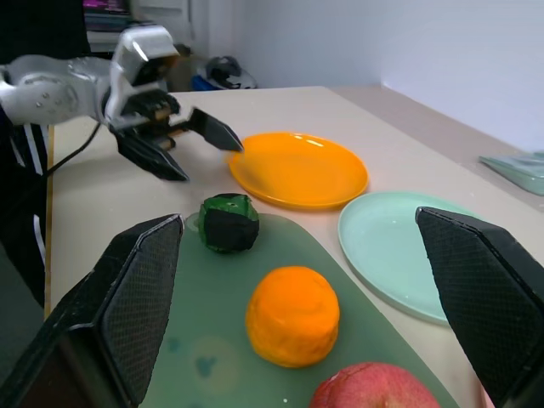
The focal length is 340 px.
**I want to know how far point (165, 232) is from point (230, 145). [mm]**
285 mm

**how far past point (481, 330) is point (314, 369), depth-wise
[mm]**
180 mm

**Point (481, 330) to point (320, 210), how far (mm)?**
351 mm

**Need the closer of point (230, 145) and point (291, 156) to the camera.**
point (230, 145)

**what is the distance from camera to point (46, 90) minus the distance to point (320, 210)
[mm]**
-94 mm

